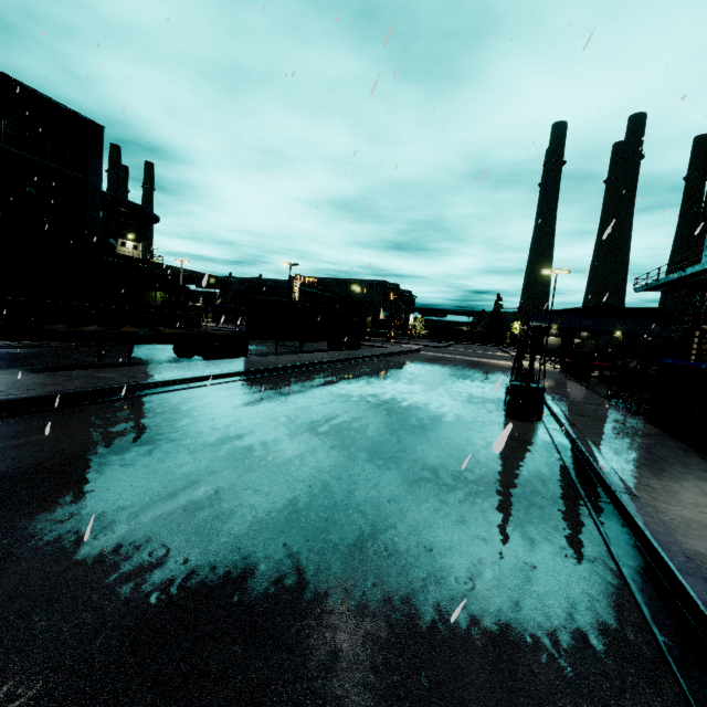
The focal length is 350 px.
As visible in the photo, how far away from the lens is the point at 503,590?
143 inches

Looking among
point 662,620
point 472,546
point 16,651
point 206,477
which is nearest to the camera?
point 16,651

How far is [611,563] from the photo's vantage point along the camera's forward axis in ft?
14.0

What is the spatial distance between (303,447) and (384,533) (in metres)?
3.04

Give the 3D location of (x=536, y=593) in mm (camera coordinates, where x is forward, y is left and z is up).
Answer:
(3641, -1883, -2474)

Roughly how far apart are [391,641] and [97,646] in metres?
2.24

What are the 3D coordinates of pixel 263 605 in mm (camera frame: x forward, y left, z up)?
(3146, 801, -2247)

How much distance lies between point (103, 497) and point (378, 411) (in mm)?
7399

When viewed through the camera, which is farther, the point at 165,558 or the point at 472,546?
the point at 472,546

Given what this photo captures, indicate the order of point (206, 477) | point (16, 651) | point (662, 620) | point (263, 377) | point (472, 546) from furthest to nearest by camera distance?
1. point (263, 377)
2. point (206, 477)
3. point (472, 546)
4. point (662, 620)
5. point (16, 651)

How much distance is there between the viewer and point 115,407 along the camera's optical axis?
28.2ft

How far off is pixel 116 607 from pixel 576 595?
4379 millimetres

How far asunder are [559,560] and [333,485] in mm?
3135

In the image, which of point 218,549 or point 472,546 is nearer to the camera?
point 218,549

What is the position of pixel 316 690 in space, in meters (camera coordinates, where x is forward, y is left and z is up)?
(2.47, 0.26, -2.36)

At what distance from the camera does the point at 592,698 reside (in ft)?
8.55

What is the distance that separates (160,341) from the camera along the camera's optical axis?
15.8 m

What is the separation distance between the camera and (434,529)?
464 centimetres

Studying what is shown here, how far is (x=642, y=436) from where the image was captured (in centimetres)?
980

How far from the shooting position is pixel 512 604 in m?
3.46

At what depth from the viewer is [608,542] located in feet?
15.2

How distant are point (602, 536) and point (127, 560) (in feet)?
19.1

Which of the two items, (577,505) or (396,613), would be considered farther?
(577,505)
